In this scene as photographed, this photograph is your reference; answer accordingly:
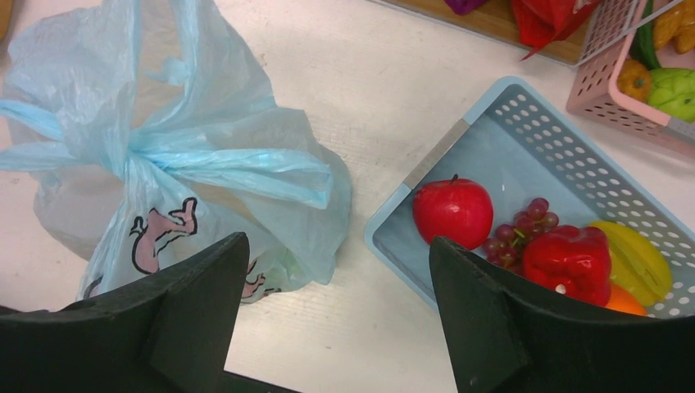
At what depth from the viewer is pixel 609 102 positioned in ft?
1.15

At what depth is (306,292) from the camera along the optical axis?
1.314 feet

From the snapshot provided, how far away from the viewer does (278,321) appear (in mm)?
399

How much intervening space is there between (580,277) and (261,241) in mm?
273

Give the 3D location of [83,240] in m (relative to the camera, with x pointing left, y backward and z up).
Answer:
(0.194, -0.261, -0.033)

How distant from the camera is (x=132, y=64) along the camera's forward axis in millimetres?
172

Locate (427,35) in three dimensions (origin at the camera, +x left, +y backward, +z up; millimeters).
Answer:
(-96, -411, 187)

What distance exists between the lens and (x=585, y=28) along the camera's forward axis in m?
0.40

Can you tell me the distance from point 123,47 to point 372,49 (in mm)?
294

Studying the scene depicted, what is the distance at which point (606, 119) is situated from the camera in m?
0.39

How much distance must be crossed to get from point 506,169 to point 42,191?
1.462ft

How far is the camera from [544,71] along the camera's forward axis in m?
0.41

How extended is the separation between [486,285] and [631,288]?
37.1 cm

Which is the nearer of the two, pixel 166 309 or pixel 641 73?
pixel 166 309

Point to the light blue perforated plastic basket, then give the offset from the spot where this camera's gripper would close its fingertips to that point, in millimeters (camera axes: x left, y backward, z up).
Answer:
(508, 139), offset (-190, -255, 83)

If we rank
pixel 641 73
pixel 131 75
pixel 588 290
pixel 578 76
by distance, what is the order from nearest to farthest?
pixel 131 75 → pixel 588 290 → pixel 641 73 → pixel 578 76

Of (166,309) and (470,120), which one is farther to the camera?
(470,120)

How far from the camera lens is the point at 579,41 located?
398 mm
